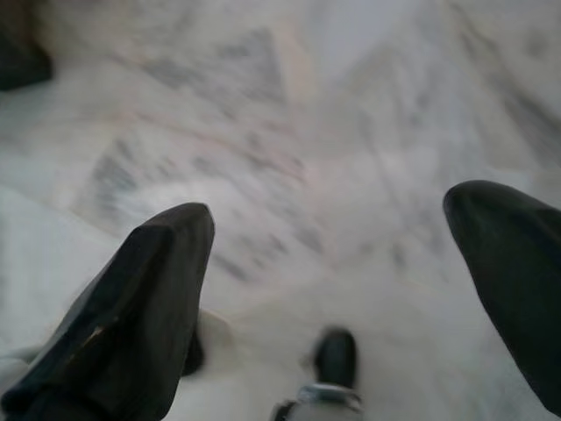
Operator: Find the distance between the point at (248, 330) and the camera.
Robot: 0.644 meters
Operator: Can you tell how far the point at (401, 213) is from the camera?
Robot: 0.628 meters
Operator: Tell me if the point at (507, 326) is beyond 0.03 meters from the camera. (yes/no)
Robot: yes
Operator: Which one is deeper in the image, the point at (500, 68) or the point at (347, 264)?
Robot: the point at (500, 68)
